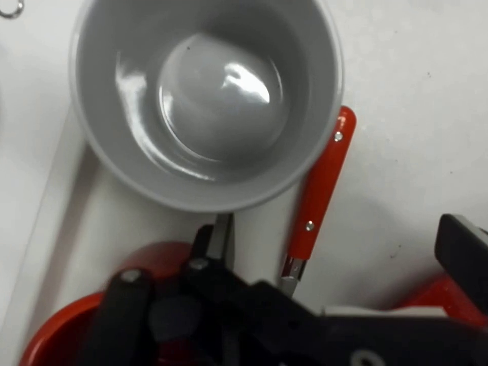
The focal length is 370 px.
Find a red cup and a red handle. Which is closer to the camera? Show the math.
Red cup: at (54, 344), depth ≈ 13.9 cm
Red handle: at (325, 172), depth ≈ 20.6 cm
Depths: 13.9 < 20.6
Answer: red cup
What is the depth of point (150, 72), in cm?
19.4
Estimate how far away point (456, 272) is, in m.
0.15
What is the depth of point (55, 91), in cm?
20.7
